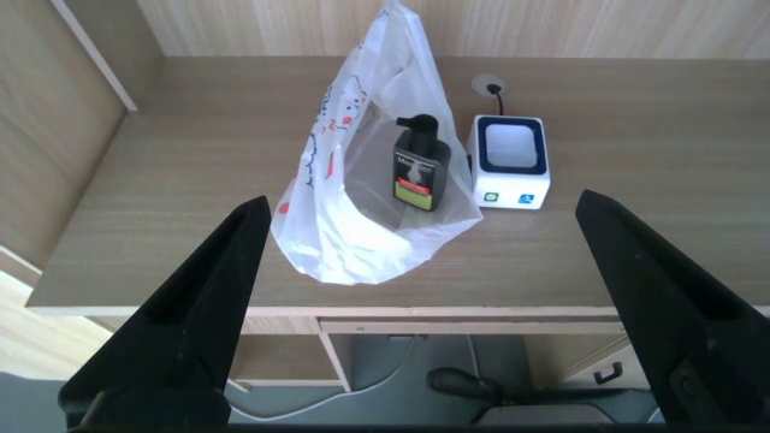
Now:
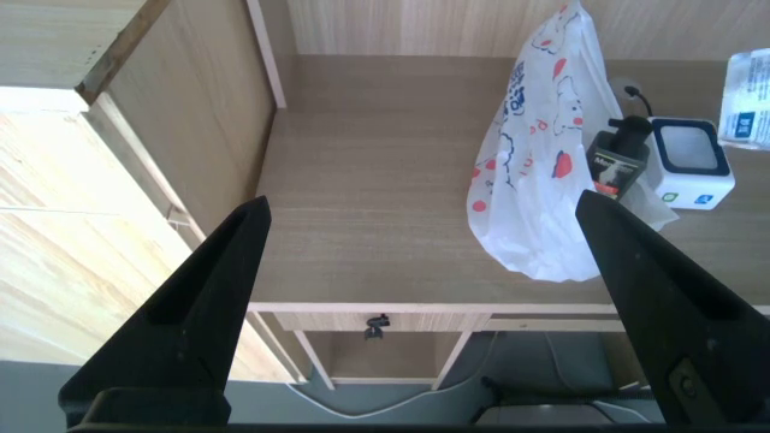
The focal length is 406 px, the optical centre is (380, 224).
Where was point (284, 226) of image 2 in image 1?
[100, 230]
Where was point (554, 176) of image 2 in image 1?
[326, 177]
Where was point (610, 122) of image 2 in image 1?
[398, 121]
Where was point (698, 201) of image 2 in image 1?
[521, 200]
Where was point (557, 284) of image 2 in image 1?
[352, 287]
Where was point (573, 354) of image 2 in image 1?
[494, 354]
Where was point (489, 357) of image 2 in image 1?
[408, 358]
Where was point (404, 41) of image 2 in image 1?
[268, 42]
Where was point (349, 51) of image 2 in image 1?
[215, 53]
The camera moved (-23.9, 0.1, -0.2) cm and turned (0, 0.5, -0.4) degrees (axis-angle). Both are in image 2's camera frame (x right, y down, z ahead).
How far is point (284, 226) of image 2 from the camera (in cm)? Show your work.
In image 1: (100, 230)
Lens distortion: small
With the camera's turn undone = (100, 230) rotated by (0, -0.5, 0.4) degrees = (95, 228)
Shift in x = 95 - 284 = -189 px
Pixels from centre = 95 - 380 = -285 px
Depth = (focal length * move right - pixels from centre * move ahead) / shift = (406 * (-23.9) - (-285) * (-0.2)) / (-189) = (-9703.4 - 57) / (-189) = -9760.4 / (-189) = 51.6 cm
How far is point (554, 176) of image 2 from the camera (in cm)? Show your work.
In image 1: (326, 177)
Lens distortion: small
With the camera's turn undone = (326, 177) rotated by (0, -0.5, 0.4) degrees = (323, 177)
Shift in x = 323 - 554 = -231 px
Pixels from centre = 323 - 380 = -57 px
Depth = (focal length * move right - pixels from centre * move ahead) / shift = (406 * (-23.9) - (-57) * (-0.2)) / (-231) = (-9703.4 - 11.4) / (-231) = -9714.8 / (-231) = 42.1 cm
